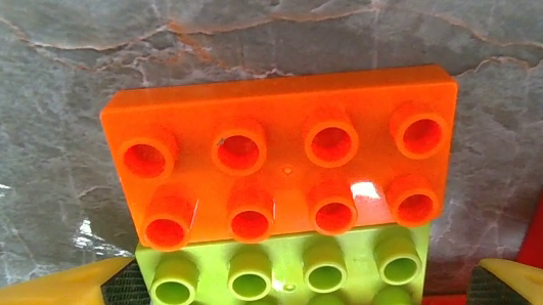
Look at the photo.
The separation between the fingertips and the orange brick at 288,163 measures 1.3 inches.
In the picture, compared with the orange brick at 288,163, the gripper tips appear lower.
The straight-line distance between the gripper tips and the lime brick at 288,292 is 0.2 inches.
